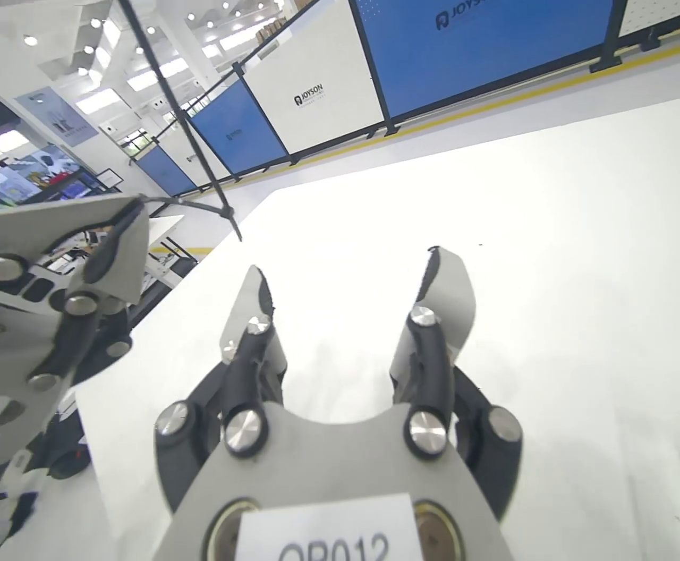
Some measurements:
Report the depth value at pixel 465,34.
Maybe 1.664m.
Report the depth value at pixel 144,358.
Maybe 0.381m.
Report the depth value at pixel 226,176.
Maybe 3.668m.
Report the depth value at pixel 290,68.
Maybe 2.227m.
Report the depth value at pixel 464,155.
Maybe 0.369m.
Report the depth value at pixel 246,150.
Maybe 3.122m.
